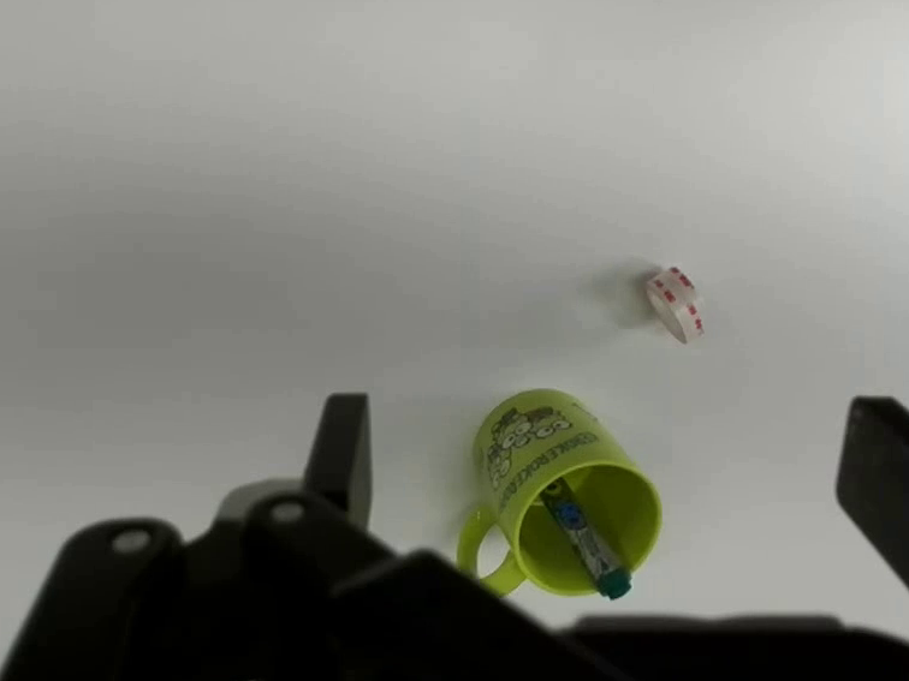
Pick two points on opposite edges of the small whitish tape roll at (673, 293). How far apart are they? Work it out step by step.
Physical span: about 4.3 cm
Opposite edges: (659, 273), (697, 336)
Apparent span = sqrt((697 - 659)^2 + (336 - 273)^2) = 74 px
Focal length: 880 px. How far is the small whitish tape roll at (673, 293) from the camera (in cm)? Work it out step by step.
Distance from the camera = focal length * physical span / apparent span = 880 * 4.3 / 74 = 51.1 cm
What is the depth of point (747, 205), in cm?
53.4
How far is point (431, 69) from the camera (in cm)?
46.7
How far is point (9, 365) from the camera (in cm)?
47.5
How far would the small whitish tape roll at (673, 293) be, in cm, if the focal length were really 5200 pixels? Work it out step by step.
Distance from the camera = focal length * physical span / apparent span = 5200 * 4.3 / 74 = 302.2 cm
